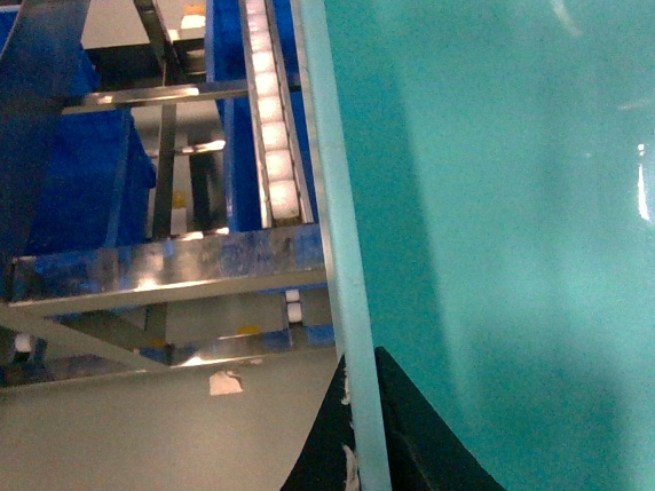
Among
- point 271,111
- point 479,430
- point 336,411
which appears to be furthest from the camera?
point 271,111

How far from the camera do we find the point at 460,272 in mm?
166

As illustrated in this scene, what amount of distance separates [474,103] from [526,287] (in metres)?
0.07

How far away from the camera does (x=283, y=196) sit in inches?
15.91

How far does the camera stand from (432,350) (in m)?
0.16

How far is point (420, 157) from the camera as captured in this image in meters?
0.17

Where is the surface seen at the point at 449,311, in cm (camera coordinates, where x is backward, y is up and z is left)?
(-16.2, -2.3, -4.3)

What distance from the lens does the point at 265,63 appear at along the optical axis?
502 millimetres

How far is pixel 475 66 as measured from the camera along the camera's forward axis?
178 mm

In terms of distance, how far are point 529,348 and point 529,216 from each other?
0.156ft

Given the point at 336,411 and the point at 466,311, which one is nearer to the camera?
the point at 336,411

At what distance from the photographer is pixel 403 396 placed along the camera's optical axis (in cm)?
7.8

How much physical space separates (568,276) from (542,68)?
8.1 centimetres

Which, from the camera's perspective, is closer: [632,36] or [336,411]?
[336,411]

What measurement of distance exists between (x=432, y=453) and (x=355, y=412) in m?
0.01

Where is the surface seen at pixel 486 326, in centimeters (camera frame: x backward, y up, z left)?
(-16.3, -2.9, -5.6)

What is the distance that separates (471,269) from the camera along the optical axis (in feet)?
0.55

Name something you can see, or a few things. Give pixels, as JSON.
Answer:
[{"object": "shelf", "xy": [163, 270]}]
